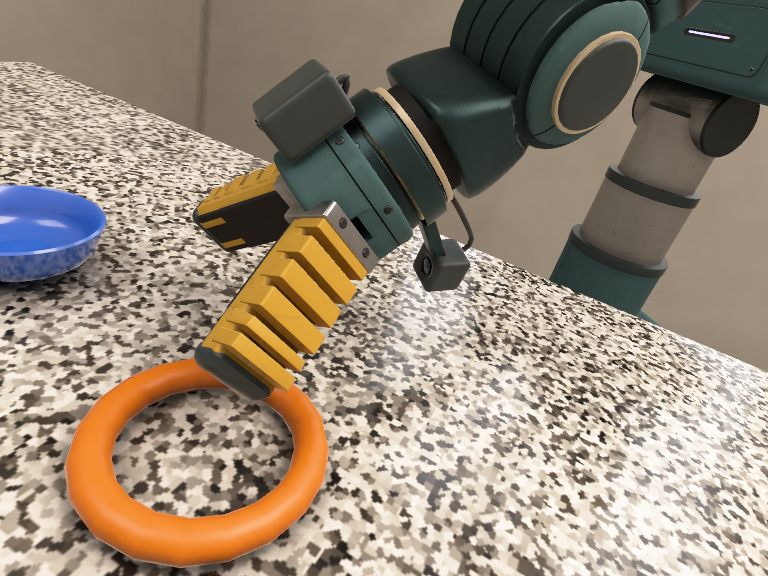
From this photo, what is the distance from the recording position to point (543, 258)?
80.11 inches

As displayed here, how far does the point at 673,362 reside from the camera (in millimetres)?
394

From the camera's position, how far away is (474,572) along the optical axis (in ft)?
0.660

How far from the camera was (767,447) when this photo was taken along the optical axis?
12.83 inches

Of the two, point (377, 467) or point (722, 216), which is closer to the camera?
point (377, 467)

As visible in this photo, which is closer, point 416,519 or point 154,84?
point 416,519

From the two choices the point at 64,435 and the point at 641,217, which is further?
the point at 641,217

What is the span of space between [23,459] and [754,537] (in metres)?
0.347

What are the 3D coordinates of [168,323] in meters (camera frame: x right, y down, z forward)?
(-0.126, 0.021, 0.286)

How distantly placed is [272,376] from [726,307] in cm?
208.2

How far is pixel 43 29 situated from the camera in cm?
172.4

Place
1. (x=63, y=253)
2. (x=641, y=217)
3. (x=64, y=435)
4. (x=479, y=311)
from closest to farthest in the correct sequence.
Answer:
1. (x=64, y=435)
2. (x=63, y=253)
3. (x=479, y=311)
4. (x=641, y=217)

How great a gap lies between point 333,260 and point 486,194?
191.8 cm

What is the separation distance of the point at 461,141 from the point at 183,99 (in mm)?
2566

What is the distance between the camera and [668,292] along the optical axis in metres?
1.875

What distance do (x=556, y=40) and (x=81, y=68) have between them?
7.347ft

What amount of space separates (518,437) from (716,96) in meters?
0.633

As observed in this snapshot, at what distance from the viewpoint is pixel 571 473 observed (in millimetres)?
262

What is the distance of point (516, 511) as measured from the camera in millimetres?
232

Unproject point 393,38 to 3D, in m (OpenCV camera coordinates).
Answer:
(0.038, -1.005, 1.972)

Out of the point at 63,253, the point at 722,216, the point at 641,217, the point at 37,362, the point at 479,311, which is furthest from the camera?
the point at 722,216

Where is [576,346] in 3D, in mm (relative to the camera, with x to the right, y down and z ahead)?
(149, 45, 378)

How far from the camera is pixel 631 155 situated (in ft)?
2.466
